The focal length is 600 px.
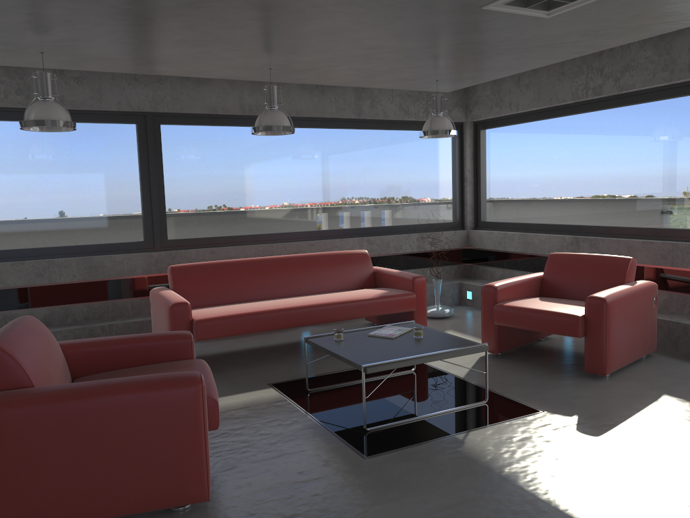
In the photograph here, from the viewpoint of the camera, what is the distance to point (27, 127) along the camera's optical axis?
178 inches

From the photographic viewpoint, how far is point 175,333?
3825 mm

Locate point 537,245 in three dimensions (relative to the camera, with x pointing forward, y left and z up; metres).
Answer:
(7.24, -2.33, 0.16)

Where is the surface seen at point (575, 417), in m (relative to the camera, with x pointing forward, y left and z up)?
(3.97, -1.53, -1.05)

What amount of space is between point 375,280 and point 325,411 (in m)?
2.68

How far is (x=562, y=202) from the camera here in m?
7.09

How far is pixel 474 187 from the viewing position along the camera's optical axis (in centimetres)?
836

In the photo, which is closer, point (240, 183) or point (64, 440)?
point (64, 440)

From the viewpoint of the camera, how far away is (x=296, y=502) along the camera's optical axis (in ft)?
9.78

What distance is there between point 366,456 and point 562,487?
1.08 metres

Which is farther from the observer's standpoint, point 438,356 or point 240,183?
point 240,183

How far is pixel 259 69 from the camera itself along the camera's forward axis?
207 inches

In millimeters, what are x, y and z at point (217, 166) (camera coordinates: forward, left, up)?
(6844, 1462, 1061)

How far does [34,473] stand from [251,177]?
4783mm

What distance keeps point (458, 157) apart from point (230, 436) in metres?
5.66

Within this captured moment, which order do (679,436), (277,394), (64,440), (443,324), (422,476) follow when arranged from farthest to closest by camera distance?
(443,324) > (277,394) > (679,436) > (422,476) > (64,440)

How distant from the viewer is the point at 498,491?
3028 millimetres

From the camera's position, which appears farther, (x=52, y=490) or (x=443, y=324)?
(x=443, y=324)

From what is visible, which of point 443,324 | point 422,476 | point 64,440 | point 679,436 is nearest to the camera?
point 64,440

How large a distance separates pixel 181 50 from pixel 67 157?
2.35m

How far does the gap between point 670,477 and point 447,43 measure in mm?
3272

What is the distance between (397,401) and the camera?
4.38 meters

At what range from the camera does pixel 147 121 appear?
639cm
